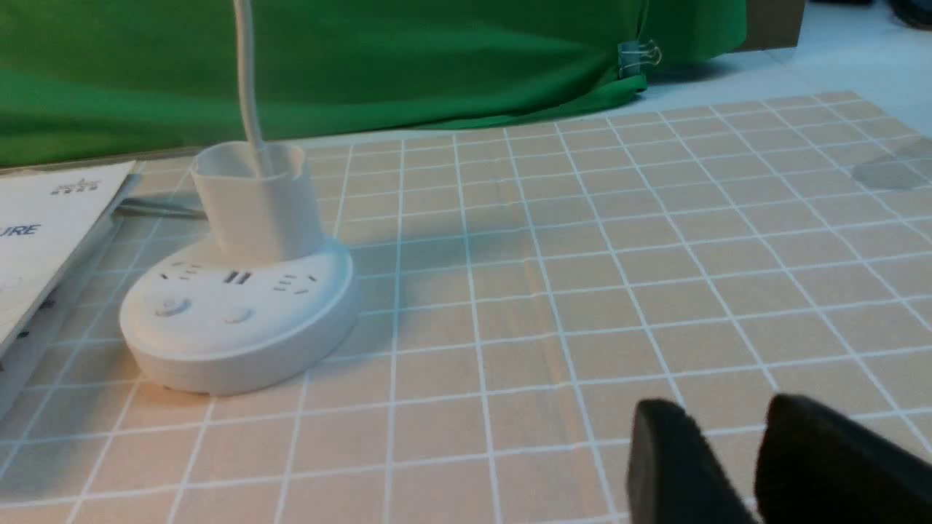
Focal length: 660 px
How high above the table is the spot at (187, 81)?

It's 6.0 centimeters up.

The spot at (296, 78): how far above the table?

It's 5.2 centimeters up.

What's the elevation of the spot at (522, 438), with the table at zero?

It's 0.0 centimeters up.

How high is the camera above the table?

The camera is at 24.6 centimeters.

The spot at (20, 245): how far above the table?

Its height is 4.2 centimeters.

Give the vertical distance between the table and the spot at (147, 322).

Its height is 3.2 centimeters.

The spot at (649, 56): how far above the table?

It's 2.7 centimeters up.

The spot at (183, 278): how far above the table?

Its height is 3.1 centimeters.

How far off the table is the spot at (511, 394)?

Its height is 0.0 centimeters.

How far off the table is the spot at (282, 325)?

It's 3.0 centimeters up.

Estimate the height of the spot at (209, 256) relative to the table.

Its height is 3.0 centimeters.

